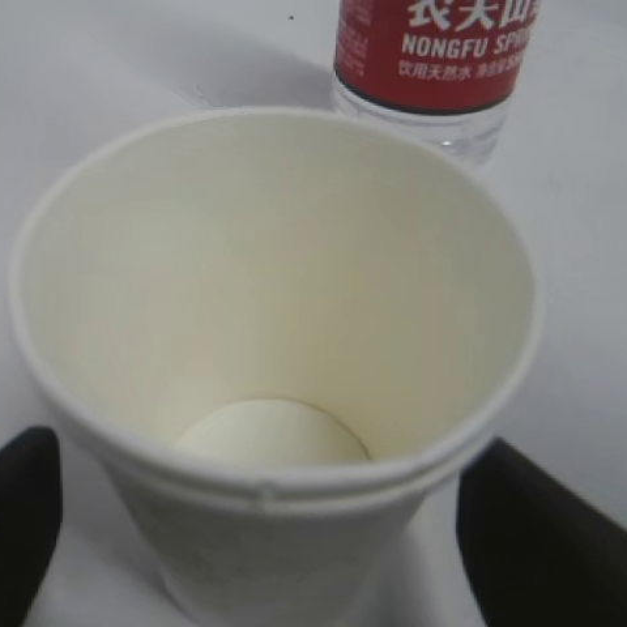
how much do we translate the arm in the plane perpendicular to the gripper's axis to target the cup
A) 7 mm to the left and 33 mm up
B) 7 mm to the left and 33 mm down
=> A
How far in front of the end effector tip, along its axis, is the cup?
A) 36 mm
B) 23 mm
=> B
Which side would I find the bottle on relative to my fingers, left or right?
A) left
B) right
=> B
